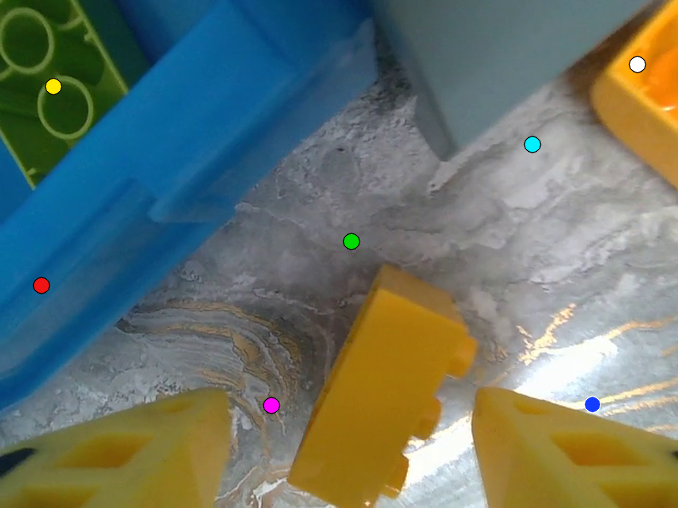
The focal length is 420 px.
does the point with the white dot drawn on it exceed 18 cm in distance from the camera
No
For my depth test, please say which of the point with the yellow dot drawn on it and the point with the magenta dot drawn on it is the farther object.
point with the magenta dot drawn on it
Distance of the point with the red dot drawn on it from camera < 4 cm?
No
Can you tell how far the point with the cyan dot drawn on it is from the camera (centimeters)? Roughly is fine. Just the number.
10
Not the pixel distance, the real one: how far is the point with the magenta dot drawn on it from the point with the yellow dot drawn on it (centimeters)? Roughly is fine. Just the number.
10
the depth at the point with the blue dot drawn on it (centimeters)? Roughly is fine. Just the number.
11
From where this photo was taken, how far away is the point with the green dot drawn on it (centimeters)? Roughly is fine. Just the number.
11
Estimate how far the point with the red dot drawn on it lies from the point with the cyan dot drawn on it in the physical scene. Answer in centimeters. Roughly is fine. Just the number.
11
